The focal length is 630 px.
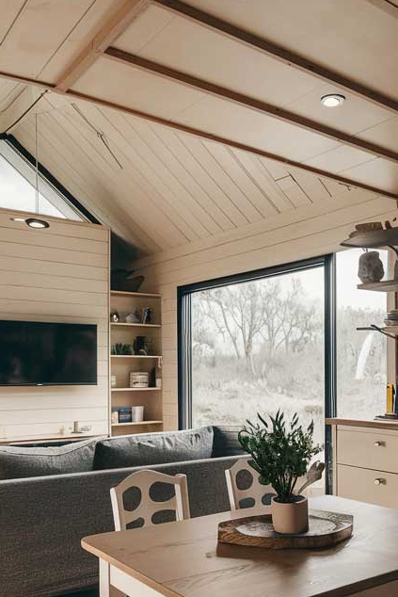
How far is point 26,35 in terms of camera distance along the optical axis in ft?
7.82

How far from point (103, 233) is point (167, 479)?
15.3 feet

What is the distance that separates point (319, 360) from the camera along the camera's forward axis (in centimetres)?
474

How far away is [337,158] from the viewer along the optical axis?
3436 mm

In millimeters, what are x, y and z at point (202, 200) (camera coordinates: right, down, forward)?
(43, -838, 5683)

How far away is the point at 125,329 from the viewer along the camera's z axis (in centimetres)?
690

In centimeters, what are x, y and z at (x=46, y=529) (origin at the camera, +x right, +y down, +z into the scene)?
(-75, 114, 303)

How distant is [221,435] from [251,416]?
5.34ft

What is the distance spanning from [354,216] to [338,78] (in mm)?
1988

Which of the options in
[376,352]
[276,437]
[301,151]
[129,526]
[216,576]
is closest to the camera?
[216,576]

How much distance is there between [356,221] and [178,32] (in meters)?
2.48

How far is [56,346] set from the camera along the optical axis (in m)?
6.21

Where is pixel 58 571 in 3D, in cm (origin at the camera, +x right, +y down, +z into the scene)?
(-71, 137, 305)

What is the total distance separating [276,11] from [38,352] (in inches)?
179

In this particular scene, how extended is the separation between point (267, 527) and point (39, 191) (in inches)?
233

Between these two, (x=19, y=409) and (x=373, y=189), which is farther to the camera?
(x=19, y=409)

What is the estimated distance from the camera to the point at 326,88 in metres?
2.64

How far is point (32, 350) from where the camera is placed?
238 inches

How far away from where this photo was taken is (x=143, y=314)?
6.90 metres

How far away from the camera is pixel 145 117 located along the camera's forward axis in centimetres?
302

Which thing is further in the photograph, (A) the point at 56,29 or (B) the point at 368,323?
(B) the point at 368,323

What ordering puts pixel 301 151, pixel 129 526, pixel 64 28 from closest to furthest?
pixel 64 28 → pixel 129 526 → pixel 301 151

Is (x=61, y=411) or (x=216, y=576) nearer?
(x=216, y=576)
